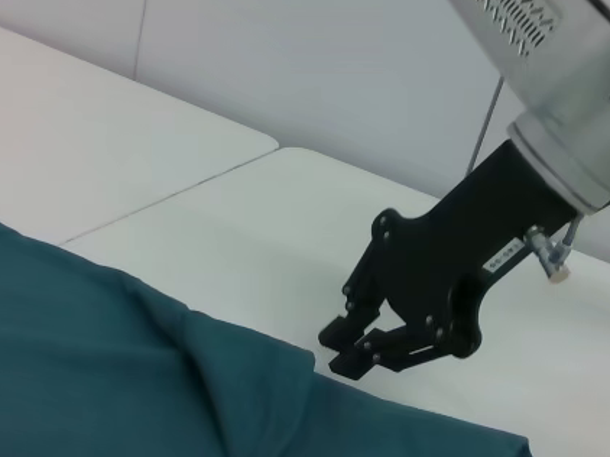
[request] When you look at this picture and think about how far things are from the camera, which would you say is nearer, the pale wall at (304,20) or the spot at (133,356)?
[reply] The spot at (133,356).
[request] Along the viewing direction, how far away is the spot at (463,443) in centimetres?
[reply] Approximately 47.6 cm.
[request] Which is farther away in this picture, the spot at (467,198) or the spot at (201,279)?
[reply] The spot at (201,279).
